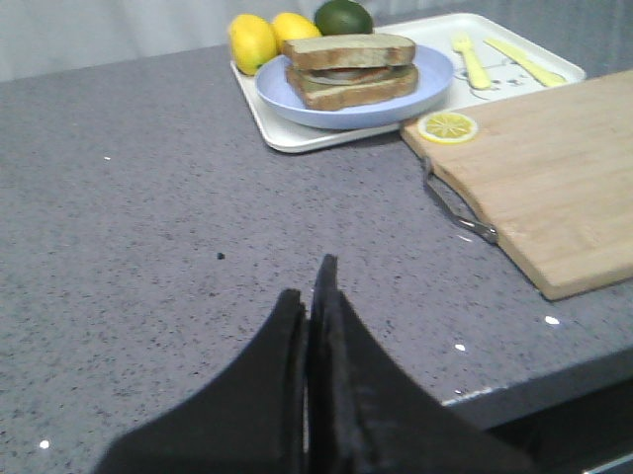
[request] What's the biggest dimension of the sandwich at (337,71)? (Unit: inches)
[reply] 5.9 in
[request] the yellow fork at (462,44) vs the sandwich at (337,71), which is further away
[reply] The yellow fork
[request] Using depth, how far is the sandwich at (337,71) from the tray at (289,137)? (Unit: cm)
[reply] 9.1 cm
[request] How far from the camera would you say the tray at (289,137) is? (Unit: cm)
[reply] 52.3 cm
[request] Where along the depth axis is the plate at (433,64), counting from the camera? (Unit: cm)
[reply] 57.6 cm
